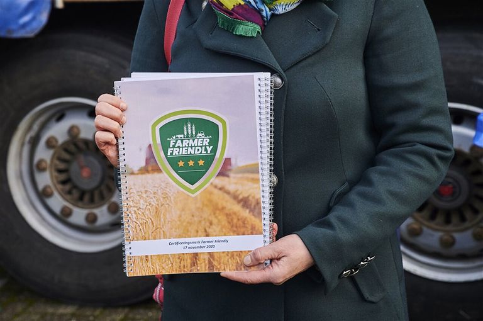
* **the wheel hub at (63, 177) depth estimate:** 296.9 centimetres.
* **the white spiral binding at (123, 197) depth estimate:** 150.6 centimetres.
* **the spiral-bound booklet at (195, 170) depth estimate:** 148.3 centimetres.
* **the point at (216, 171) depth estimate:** 147.9 centimetres.
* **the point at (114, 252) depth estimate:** 294.4 centimetres.
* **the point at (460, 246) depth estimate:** 266.5 centimetres.
